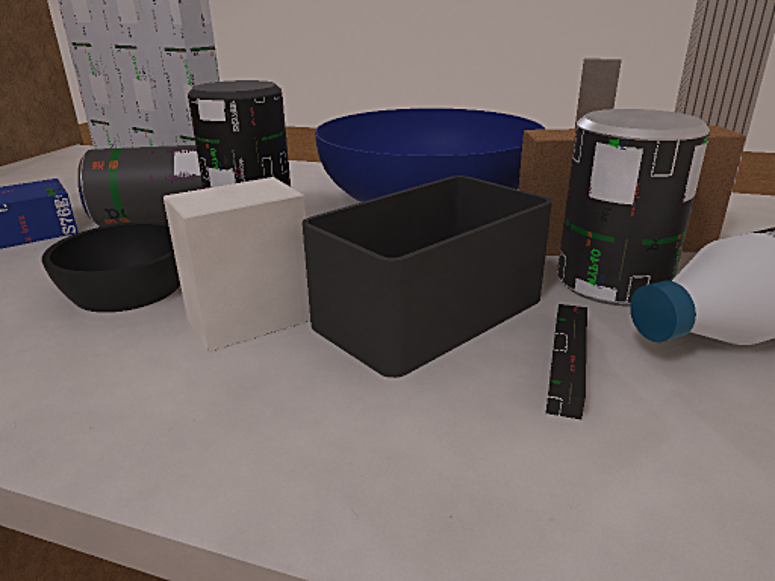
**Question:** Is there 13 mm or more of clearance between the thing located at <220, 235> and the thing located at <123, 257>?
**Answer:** Yes.

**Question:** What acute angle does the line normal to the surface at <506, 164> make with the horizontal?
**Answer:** About 6°.

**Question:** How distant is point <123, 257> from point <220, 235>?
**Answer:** About 161 mm.

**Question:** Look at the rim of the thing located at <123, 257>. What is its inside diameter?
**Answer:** About 81 mm.

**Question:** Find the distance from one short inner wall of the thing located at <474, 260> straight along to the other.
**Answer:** About 129 mm.

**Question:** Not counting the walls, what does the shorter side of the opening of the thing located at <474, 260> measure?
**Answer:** About 73 mm.

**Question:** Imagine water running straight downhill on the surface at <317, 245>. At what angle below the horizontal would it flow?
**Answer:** About 90°.

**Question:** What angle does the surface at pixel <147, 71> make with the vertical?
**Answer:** About 0°.

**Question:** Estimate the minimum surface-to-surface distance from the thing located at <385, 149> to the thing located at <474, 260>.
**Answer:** About 33 mm.

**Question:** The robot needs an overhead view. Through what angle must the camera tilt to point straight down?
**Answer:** About 63°.

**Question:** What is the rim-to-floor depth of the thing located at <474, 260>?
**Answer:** About 64 mm.

